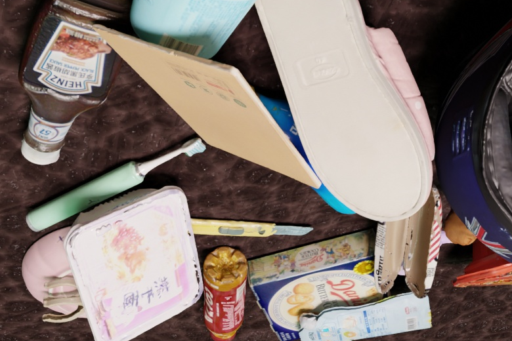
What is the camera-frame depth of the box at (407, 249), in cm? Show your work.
Edge pixels: (431, 187), (421, 297)
Actual size across the line of sight ≈ 13.8 cm
Apparent size = √((431 − 421)² + (297 − 187)²) = 110 px
Focal length ≈ 600 px
Depth = focal length × actual size ÷ apparent size = 600 × 13.8 ÷ 110 = 75.3 cm
